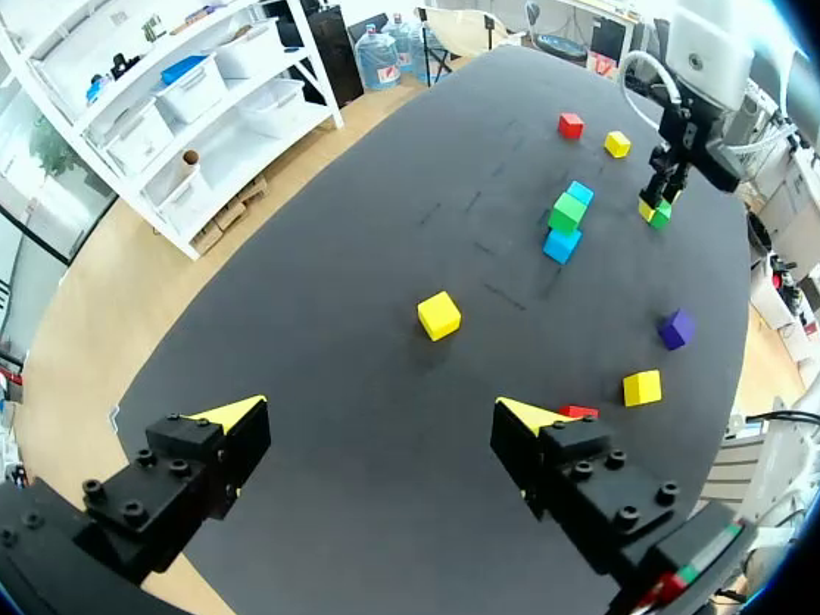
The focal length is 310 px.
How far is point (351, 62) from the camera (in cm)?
158.4
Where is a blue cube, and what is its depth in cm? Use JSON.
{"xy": [560, 244], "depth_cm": 28.5}
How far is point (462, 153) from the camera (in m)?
0.400
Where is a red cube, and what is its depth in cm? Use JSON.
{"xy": [568, 124], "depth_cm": 36.1}
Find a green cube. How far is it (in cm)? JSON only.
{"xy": [566, 217], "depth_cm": 26.4}
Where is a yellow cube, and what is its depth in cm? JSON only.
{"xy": [439, 312], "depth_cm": 27.7}
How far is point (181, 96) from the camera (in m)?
0.907
